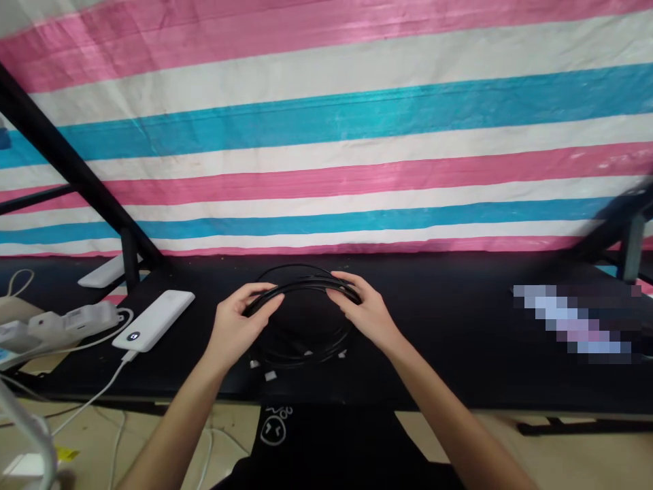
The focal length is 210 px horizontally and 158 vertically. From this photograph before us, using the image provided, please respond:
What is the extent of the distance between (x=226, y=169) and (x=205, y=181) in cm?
5.9

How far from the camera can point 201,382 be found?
196mm

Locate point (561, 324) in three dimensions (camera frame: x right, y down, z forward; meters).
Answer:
(0.438, 0.196, 0.462)

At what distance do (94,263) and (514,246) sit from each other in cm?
119.8

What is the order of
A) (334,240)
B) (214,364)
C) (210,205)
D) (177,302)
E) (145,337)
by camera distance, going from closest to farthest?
(214,364) → (145,337) → (177,302) → (210,205) → (334,240)

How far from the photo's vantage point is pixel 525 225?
1.908 ft

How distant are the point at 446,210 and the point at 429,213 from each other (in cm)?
3.9

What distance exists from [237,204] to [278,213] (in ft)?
0.305

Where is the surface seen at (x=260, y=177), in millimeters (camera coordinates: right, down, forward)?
(-131, -175, 402)

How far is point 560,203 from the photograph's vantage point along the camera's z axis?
52.2cm

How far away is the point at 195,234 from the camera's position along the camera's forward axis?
0.509 meters

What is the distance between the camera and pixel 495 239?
0.610 m

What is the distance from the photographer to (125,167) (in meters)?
0.372

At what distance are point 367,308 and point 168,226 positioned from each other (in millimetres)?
518

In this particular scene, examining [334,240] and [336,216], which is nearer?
[336,216]

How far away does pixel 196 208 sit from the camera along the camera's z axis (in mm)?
448

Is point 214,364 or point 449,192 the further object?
point 449,192

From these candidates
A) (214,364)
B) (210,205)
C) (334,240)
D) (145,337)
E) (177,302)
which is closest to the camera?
(214,364)

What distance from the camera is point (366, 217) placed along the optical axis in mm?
501

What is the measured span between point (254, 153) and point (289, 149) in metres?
0.065

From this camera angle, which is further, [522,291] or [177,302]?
[522,291]

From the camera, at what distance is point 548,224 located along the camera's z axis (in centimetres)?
58.0

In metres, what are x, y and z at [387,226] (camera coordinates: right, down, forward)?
(0.143, -0.061, 0.535)
